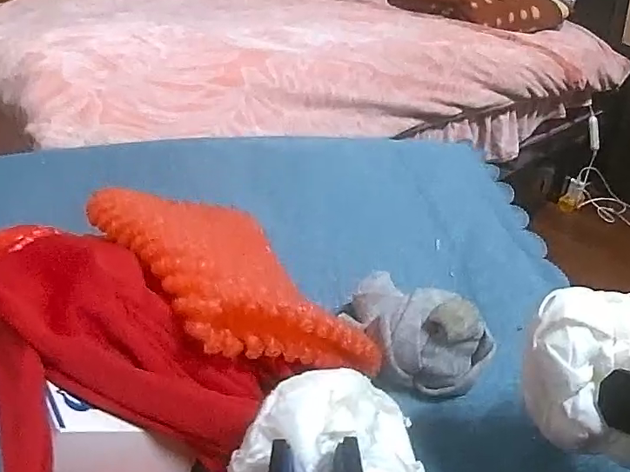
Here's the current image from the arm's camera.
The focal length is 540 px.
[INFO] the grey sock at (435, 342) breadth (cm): 4
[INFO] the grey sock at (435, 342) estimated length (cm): 7
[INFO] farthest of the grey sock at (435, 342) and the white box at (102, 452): grey sock
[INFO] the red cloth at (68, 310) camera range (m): 0.16
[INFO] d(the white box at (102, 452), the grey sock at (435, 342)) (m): 0.14
